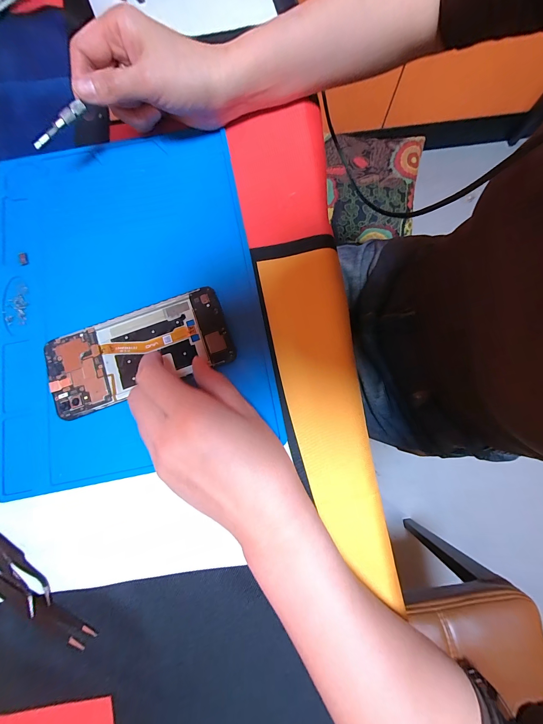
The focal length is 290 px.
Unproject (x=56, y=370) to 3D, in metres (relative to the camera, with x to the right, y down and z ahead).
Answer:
(-0.177, 0.007, 0.235)

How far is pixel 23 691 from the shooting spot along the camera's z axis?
0.196 m

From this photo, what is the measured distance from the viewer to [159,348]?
24.1 cm

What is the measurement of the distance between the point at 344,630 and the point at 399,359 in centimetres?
30.7

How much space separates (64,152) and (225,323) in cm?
24.8

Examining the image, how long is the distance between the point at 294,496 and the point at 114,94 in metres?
0.341

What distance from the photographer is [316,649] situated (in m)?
0.157

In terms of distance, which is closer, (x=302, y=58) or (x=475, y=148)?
(x=302, y=58)

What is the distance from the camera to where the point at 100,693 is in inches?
7.72

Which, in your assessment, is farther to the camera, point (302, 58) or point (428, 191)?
point (428, 191)

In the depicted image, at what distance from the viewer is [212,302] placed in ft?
0.808

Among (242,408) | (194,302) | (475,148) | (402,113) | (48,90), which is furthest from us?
(475,148)

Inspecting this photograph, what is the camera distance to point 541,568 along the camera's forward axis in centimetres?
89.0

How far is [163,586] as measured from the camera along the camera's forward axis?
8.12 inches

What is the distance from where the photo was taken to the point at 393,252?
18.12 inches

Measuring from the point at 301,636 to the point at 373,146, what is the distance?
1.361 metres

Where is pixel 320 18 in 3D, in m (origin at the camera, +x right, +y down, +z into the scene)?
(0.043, -0.300, 0.250)

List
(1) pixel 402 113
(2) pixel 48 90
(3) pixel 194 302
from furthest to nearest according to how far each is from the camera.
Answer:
(1) pixel 402 113, (2) pixel 48 90, (3) pixel 194 302

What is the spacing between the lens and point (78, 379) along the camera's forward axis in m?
0.233

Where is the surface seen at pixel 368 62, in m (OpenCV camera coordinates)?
(0.094, -0.292, 0.279)

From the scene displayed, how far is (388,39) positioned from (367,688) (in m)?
0.488

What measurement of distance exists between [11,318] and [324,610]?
0.325 m

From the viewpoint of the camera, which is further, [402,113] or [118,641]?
[402,113]
